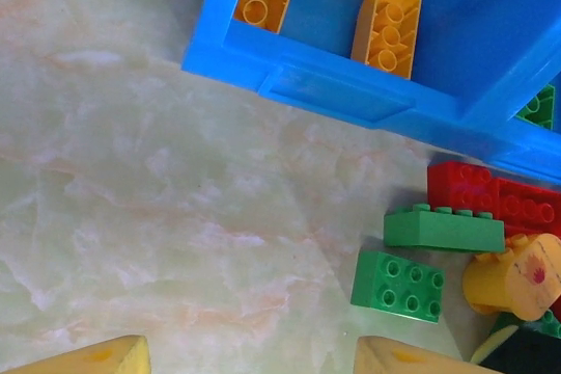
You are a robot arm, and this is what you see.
Operator: What would you say the width of the green lego at x=390, y=284 is?
Robot: 3.1 cm
Operator: What would the green lego at x=390, y=284 measure tip to tip?
Options: 5.1 cm | 8.7 cm
Robot: 5.1 cm
Operator: depth from camera for the green lego at x=390, y=284
Options: 14.4 cm | 22.6 cm | 35.5 cm
Robot: 22.6 cm
